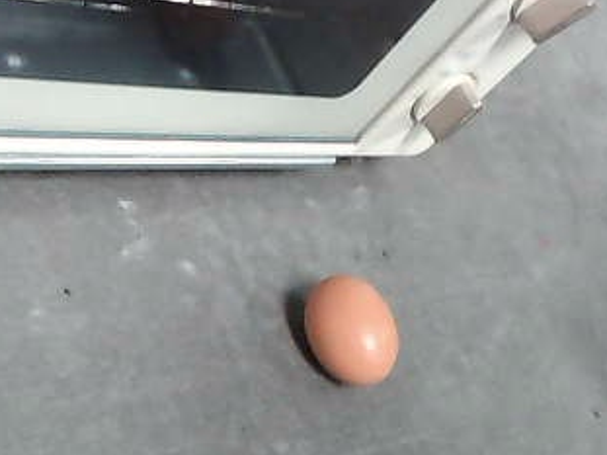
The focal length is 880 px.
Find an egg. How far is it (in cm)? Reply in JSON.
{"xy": [348, 319], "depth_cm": 44.6}
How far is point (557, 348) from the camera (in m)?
0.572
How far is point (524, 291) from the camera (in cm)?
58.7
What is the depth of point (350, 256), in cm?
52.1
